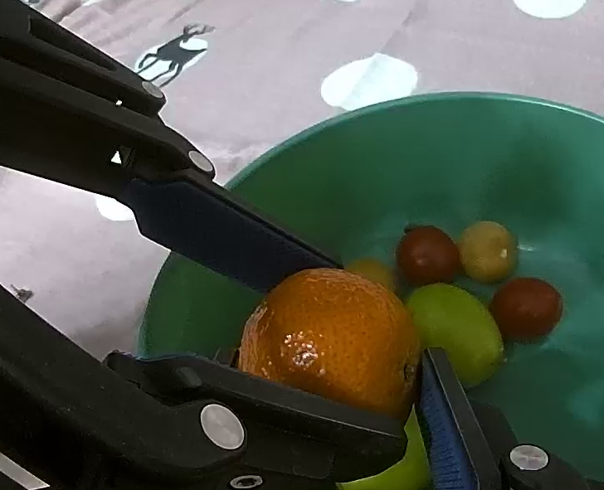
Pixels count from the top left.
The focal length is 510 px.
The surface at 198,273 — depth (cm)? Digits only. 18.2
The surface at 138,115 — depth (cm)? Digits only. 10.7
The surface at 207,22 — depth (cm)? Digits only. 48.2
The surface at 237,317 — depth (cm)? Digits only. 20.0
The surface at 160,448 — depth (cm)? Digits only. 5.4
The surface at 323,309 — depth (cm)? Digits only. 10.1
